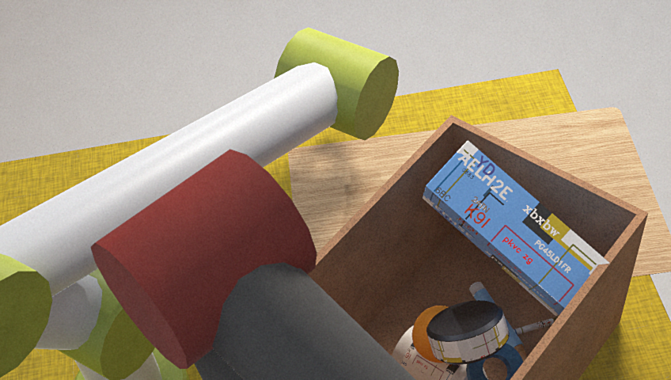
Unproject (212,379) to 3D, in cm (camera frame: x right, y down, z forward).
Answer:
(-9.2, 14.2, 74.9)

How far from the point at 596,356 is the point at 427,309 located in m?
0.240

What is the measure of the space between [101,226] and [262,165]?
223mm

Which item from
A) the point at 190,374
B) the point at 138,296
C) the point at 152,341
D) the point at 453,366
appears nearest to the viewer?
the point at 138,296

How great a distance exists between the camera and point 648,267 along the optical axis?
1.307m

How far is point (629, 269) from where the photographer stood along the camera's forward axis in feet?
3.780

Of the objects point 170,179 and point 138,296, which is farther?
point 170,179

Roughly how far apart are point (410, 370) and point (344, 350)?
53.0 cm

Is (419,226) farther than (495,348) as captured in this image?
Yes

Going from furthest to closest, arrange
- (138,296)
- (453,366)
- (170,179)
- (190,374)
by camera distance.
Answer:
(190,374) → (453,366) → (170,179) → (138,296)

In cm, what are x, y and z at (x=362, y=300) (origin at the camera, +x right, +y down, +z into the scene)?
(3.2, 13.5, 122.6)

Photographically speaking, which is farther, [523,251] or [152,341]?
[523,251]

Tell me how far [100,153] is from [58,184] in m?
0.080

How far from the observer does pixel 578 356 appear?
1.145 m

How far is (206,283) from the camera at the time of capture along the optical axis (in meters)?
0.665

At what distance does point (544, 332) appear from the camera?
1.254 m

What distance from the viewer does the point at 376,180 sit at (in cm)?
144.0

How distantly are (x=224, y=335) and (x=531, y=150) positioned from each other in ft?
2.848

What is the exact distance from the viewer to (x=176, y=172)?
1.022 m

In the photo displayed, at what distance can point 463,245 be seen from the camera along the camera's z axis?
1350 mm

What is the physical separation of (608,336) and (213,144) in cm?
55.2

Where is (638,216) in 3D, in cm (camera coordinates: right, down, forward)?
(33.0, 2.9, 108.9)

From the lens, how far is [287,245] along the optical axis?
2.278 feet
